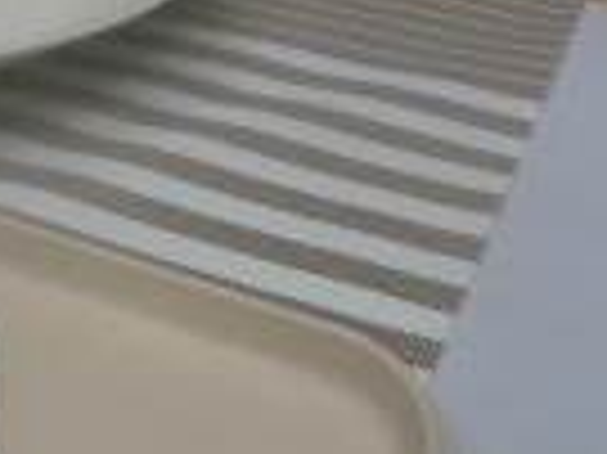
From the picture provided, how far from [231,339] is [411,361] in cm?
4.5

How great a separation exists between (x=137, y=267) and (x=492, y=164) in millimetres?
125

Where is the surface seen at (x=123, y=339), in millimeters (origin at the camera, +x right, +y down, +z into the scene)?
(-44, 28, 238)

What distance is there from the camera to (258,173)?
0.300 meters

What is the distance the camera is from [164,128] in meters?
0.317

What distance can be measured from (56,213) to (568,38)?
207mm

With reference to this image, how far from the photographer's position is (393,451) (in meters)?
0.213

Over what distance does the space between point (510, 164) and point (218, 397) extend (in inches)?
5.29

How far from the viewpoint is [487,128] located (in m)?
0.326

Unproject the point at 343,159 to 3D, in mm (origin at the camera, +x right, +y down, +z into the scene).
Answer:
(12, -20, 308)

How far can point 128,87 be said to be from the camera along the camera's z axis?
1.102 ft

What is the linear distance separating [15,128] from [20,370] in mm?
110

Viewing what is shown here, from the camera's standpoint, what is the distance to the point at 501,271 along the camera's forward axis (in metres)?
0.269

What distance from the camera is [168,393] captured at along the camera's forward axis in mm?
225

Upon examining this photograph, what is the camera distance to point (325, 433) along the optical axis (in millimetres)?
218

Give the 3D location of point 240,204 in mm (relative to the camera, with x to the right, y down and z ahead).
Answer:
(-19, -6, 288)

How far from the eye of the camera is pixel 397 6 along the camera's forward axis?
0.395 metres
